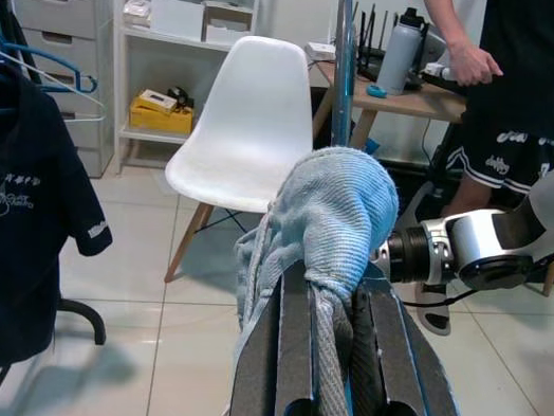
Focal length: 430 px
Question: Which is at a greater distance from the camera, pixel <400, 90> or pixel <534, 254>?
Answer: Pixel <400, 90> is deeper.

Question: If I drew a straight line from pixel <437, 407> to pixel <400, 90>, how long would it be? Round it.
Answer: I get 48 inches.

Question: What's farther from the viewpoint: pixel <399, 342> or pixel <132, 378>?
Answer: That would be pixel <132, 378>.

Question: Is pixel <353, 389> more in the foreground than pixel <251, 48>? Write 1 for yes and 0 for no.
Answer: 1

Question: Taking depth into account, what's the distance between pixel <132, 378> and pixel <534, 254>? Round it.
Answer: It comes to 40 inches.

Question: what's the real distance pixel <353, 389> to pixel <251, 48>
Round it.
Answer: ~52 inches

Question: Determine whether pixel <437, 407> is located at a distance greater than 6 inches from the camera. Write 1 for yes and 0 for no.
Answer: 0

